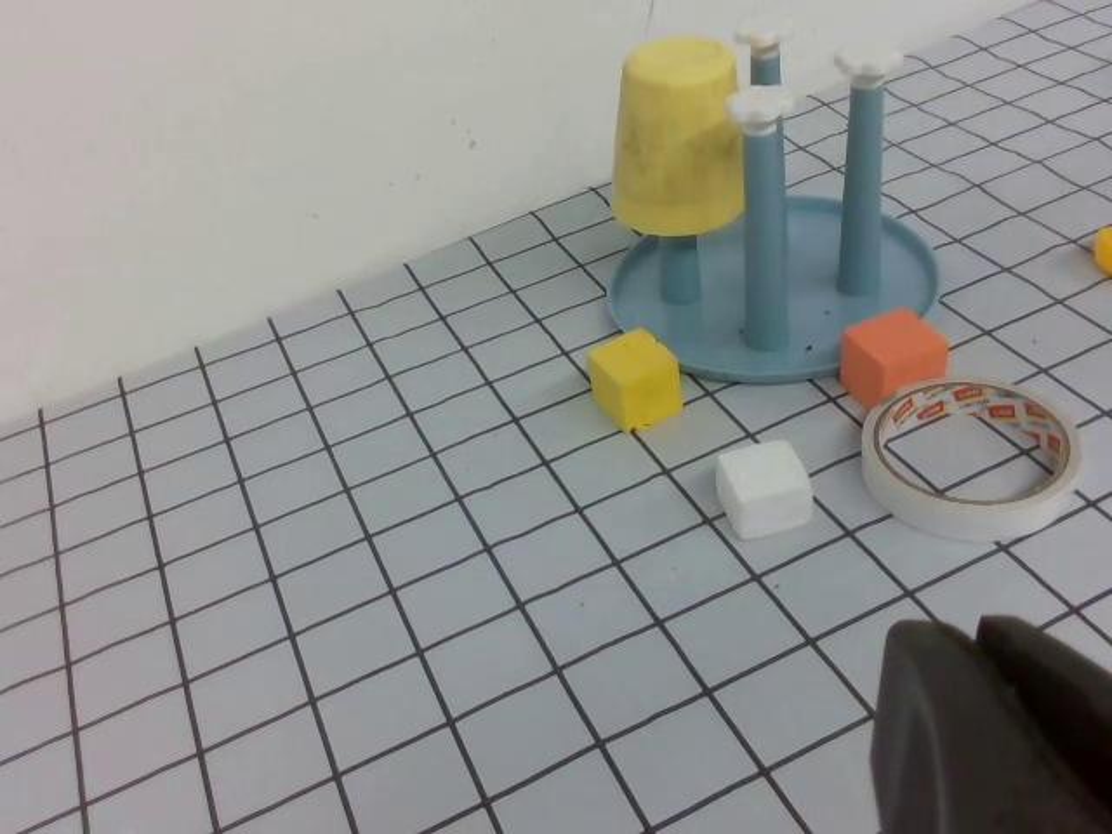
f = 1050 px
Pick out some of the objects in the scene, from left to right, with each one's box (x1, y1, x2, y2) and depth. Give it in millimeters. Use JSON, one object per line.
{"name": "yellow object", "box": [587, 328, 683, 433], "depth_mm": 525}
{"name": "yellow object", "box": [613, 38, 744, 236], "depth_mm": 536}
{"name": "white cube", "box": [716, 441, 813, 540], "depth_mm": 462}
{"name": "orange cube", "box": [841, 309, 949, 408], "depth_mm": 511}
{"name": "white tape roll", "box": [862, 379, 1081, 542], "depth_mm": 513}

